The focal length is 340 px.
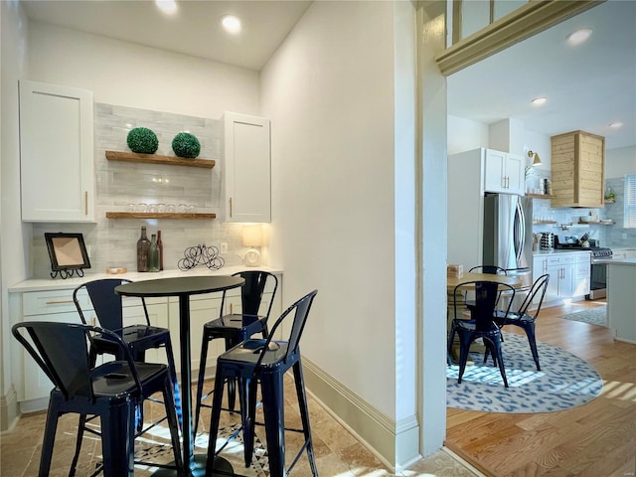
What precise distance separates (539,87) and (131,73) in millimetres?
4598

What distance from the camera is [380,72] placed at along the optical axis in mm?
1903

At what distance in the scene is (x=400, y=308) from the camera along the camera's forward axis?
72.7 inches

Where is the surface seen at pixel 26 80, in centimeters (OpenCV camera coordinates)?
(-227, -123, 262)

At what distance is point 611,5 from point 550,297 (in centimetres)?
427

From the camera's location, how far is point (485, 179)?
461cm

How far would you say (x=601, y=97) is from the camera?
4.39m

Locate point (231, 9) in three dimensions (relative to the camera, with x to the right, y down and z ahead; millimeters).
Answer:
(-710, -1870, 2740)

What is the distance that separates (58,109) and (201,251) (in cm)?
169

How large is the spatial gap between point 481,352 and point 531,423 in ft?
4.51

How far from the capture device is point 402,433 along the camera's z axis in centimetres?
184

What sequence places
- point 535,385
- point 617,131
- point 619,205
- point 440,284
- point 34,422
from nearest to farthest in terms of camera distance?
1. point 440,284
2. point 34,422
3. point 535,385
4. point 617,131
5. point 619,205

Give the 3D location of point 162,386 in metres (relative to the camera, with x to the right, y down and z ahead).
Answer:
(-0.72, 0.68, 1.55)

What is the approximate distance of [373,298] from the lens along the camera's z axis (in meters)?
2.00

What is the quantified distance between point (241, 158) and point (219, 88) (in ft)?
2.99

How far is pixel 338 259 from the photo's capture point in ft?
7.70

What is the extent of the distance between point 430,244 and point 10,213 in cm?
290

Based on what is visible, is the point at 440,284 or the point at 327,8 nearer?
the point at 440,284

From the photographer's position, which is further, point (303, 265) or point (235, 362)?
point (303, 265)

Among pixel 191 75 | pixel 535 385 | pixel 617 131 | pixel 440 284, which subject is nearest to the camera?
pixel 440 284

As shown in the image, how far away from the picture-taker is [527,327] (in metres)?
3.07

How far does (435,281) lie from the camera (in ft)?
6.29

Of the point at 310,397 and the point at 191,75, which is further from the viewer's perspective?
the point at 191,75
